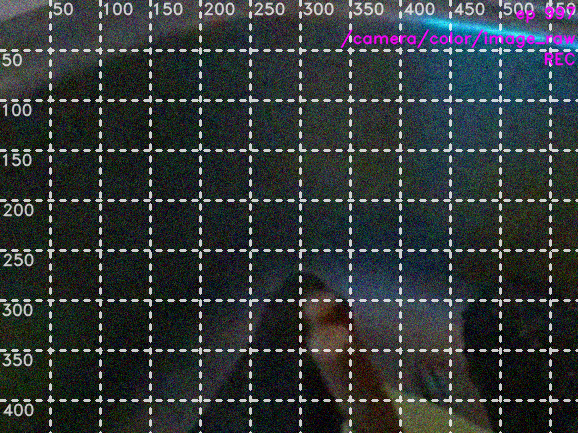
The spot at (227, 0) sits 0.289 metres from the camera.
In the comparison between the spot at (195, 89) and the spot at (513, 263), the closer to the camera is the spot at (195, 89).
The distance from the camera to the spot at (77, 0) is 0.271 metres.
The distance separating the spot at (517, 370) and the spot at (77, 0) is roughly 0.243 metres.
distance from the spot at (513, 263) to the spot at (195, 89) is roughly 0.169 metres
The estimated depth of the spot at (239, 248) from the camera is 0.316 metres.
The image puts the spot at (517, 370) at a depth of 0.078 metres.
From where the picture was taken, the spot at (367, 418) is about 0.077 metres away.
